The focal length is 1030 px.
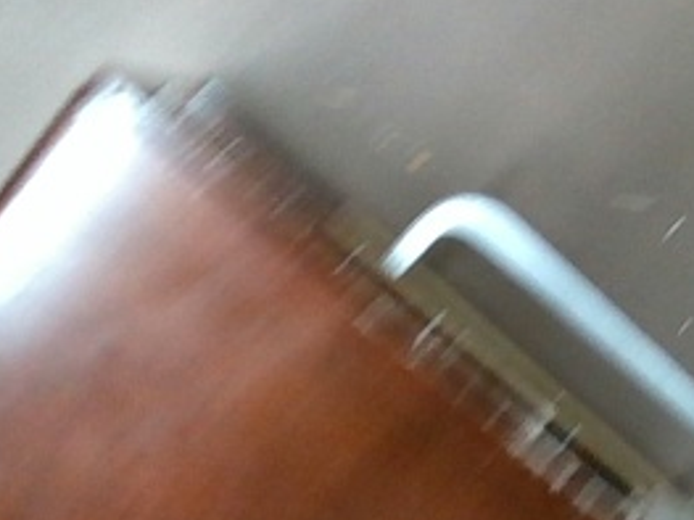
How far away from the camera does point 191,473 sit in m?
0.269

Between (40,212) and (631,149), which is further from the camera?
(631,149)

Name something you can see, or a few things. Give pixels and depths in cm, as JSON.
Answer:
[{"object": "handle", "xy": [608, 347], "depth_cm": 48.0}]

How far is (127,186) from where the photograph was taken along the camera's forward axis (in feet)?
0.850

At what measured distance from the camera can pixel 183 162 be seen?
25.9 centimetres

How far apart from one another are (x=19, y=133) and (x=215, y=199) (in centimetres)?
23.1

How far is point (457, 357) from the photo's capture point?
0.273m

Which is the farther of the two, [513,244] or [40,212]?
[513,244]

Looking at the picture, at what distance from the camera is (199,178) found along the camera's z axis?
260 millimetres

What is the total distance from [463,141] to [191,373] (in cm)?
23.4

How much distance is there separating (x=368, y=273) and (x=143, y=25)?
22.5 cm

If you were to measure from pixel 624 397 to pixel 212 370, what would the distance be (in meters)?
0.278

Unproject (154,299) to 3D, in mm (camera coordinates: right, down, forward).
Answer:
(-48, 11, 263)

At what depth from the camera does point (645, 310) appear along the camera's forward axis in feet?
1.571

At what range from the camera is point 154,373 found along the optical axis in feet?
0.871

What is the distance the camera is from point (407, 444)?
0.886ft

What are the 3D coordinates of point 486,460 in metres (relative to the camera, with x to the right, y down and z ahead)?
(0.038, 0.054, 0.271)
